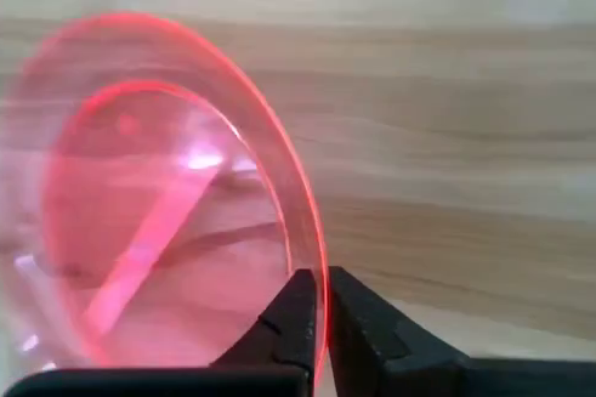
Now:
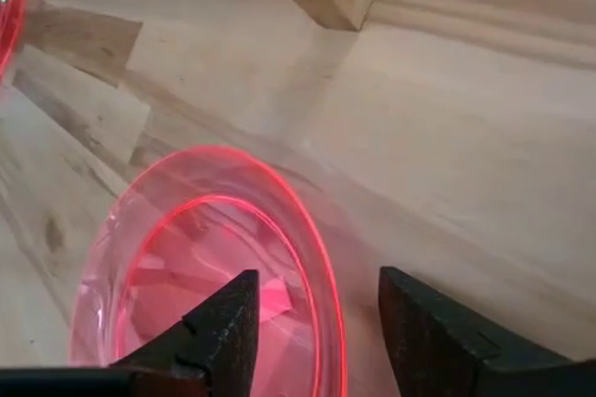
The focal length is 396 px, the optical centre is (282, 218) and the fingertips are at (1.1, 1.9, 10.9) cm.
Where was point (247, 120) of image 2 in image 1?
[60, 9]
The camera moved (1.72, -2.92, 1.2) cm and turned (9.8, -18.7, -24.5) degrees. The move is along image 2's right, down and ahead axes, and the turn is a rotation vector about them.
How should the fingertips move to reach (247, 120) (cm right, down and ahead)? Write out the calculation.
Same point in image 1: (60, 9)
Lens distortion: small
Corrected for the turn = (60, 9) rotated by (-9.8, 18.7, 24.5) degrees = (289, 65)
Shift in y = 65 - 120 = -55 px
Pixels from centre = 65 - 218 = -153 px
Depth = (focal length * move down - pixels from centre * move ahead) / shift = (396 * (-2.92) - (-153) * 1.2) / (-55) = (-1156.32 - (-183.6)) / (-55) = -972.72 / (-55) = 17.7 cm
Right of the camera = (x - centre x) * depth / focal length = (247 - 282) * 17.7 / 396 = -1.6 cm
Down from the camera = (y - centre y) * depth / focal length = (120 - 218) * 17.7 / 396 = -4.4 cm
From the fingertips = (right, down, depth) - fingertips = (-1.6, -4.4, 17.7) - (1.1, 1.9, 10.9) = (-2.7, -6.3, 6.8) cm
Between the fingers? no
